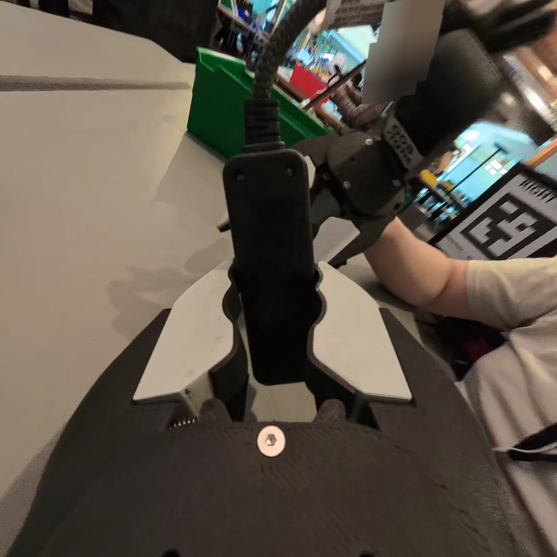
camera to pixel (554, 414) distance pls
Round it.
25 cm
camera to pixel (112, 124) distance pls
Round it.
28 cm
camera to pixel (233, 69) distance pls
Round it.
43 cm
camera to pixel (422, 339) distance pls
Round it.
195 cm
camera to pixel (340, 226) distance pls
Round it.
19 cm
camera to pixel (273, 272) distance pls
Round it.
11 cm
